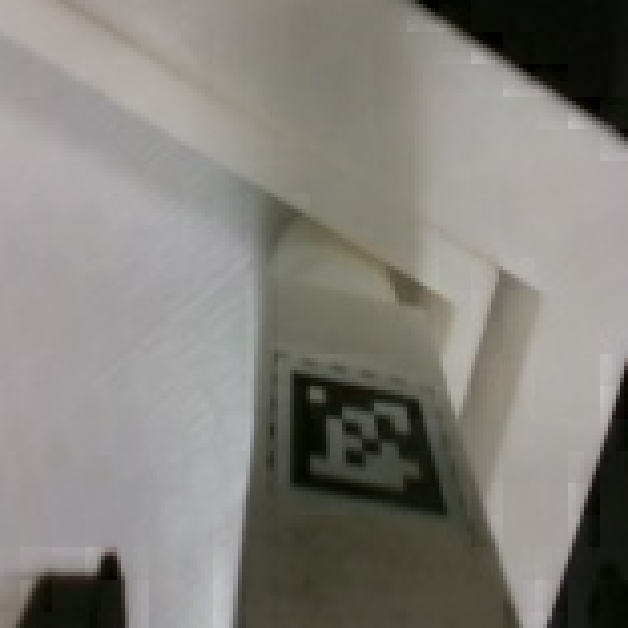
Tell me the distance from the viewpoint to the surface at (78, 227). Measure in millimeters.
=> 151 millimeters.
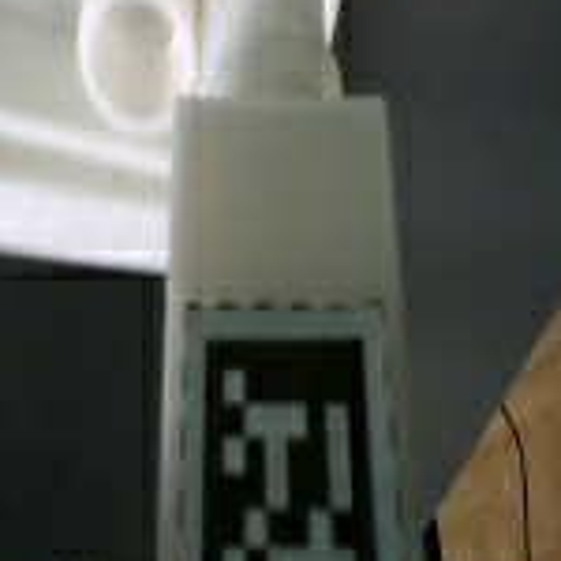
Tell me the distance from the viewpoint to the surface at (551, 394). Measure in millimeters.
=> 1767 millimeters.
